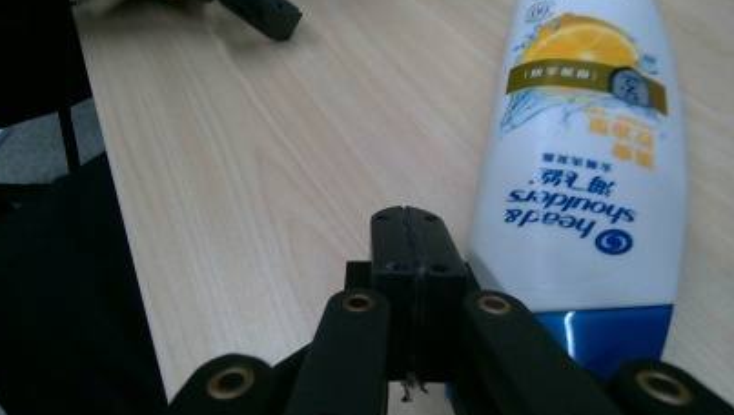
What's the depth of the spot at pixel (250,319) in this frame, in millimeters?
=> In camera coordinates, the spot at pixel (250,319) has a depth of 147 mm.
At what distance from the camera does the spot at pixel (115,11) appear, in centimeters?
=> The spot at pixel (115,11) sits 28.5 cm from the camera.
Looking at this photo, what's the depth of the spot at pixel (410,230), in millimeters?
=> The distance from the camera to the spot at pixel (410,230) is 93 mm.
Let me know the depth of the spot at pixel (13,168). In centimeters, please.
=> Relative to the camera, the spot at pixel (13,168) sits at a depth of 100.8 cm.
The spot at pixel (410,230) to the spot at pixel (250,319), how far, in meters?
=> distance from the spot at pixel (410,230) to the spot at pixel (250,319) is roughly 0.085 m
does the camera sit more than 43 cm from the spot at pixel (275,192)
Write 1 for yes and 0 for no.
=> 0
